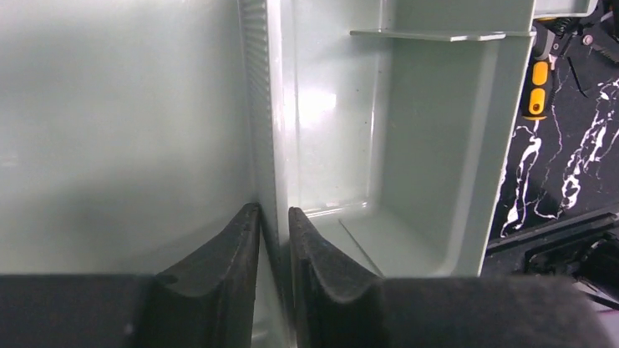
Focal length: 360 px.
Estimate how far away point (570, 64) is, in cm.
32.7
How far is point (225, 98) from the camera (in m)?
0.18
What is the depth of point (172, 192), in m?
0.19
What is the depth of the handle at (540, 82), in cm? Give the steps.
True size ~ 5.0 cm
Edges: (532, 119), (545, 60)
Size in pixels = sqrt((545 - 532)**2 + (119 - 60)**2) = 60 px
Distance from the camera = focal length * true size / size in pixels = 360 * 5.0 / 60 = 30.0 cm
